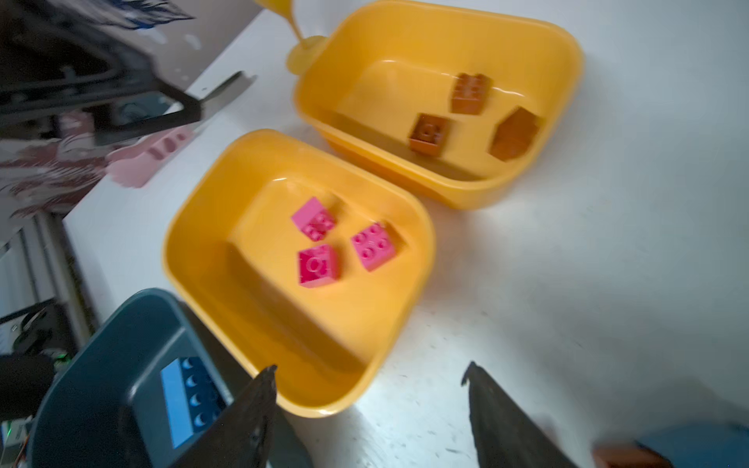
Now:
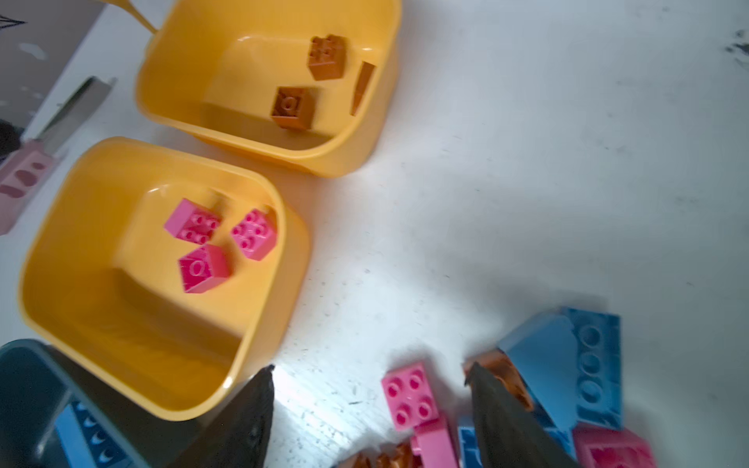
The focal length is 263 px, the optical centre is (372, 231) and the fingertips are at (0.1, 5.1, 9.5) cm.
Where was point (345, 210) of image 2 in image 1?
[464, 244]
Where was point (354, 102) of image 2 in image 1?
[494, 142]
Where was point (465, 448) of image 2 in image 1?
out of view
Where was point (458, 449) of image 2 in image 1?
out of view
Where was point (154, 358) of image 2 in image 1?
[263, 340]
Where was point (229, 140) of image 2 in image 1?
[377, 153]
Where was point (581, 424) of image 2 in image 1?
out of view
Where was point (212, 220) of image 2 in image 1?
[329, 221]
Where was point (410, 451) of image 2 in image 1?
out of view
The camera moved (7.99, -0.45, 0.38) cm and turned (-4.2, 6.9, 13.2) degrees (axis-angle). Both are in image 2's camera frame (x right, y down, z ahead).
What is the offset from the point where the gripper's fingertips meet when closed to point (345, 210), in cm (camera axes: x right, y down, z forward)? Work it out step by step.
Same point in image 1: (464, 244)
Lens distortion: small
With the camera's turn undone = (464, 244) rotated by (4.2, -6.9, -13.2) degrees = (428, 208)
Disparity in x = 428 - 345 = 83 px
Pixels from centre = 428 - 372 = 56 px
Depth = (focal length · move right - pixels from centre · move ahead) / disparity = (263 · 7.99 - 56 · 0.38) / 83 = (2101.37 - 21.28) / 83 = 2080.09 / 83 = 25.1 cm
Right of the camera ≈ -2.5 cm
Down from the camera ≈ -1.8 cm
From the fingertips = (right, down, depth) - fingertips = (-2.5, -1.8, 25.1) - (0.1, 5.1, 9.5) = (-2.6, -6.9, 15.6) cm
Between the fingers? no
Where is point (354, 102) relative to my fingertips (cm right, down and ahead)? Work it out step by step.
Same point in image 1: (494, 142)
Lens distortion: small
With the camera's turn undone = (494, 142) rotated by (4.2, -6.9, -13.2) degrees = (436, 102)
Disparity in x = 436 - 354 = 82 px
Pixels from centre = 436 - 372 = 64 px
Depth = (focal length · move right - pixels from centre · move ahead) / disparity = (263 · 7.99 - 64 · 0.38) / 82 = (2101.37 - 24.32) / 82 = 2077.05 / 82 = 25.3 cm
Right of the camera ≈ -1.7 cm
Down from the camera ≈ -11.6 cm
From the fingertips = (right, down, depth) - fingertips = (-1.7, -11.6, 25.3) - (0.1, 5.1, 9.5) = (-1.8, -16.7, 15.8) cm
Between the fingers? no
